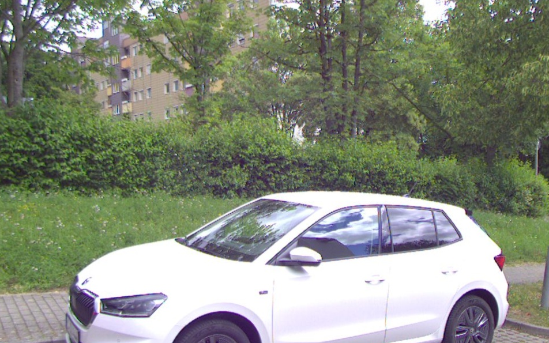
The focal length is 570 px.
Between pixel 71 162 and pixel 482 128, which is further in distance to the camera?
pixel 71 162

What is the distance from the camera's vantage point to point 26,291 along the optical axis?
21.2 feet

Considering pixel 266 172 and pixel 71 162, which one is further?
pixel 266 172

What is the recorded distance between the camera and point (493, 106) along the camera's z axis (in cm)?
907

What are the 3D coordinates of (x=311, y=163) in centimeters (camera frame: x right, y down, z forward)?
(87, -18, 1351)

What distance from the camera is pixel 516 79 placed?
273 inches

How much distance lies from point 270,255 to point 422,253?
1.45 m

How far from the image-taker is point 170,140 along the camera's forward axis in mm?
11369

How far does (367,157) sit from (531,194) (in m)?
7.61

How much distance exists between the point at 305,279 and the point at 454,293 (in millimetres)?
1658

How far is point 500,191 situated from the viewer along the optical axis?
17.7 metres

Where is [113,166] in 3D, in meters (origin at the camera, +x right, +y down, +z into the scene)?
(-3.02, -0.08, 10.74)

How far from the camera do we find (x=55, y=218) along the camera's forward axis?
26.3 feet

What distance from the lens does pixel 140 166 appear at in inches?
432

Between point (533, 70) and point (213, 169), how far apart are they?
22.9ft

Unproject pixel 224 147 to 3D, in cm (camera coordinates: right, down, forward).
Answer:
(-105, -48, 1208)

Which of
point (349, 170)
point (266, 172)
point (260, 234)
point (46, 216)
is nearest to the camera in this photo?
point (260, 234)

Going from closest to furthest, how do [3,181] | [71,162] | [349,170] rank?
[3,181] < [71,162] < [349,170]

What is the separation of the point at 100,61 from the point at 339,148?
228 inches

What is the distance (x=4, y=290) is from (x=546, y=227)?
486 inches

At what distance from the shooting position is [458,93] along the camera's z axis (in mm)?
9804

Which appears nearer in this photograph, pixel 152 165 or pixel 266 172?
pixel 152 165

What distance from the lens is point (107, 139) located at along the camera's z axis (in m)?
10.6
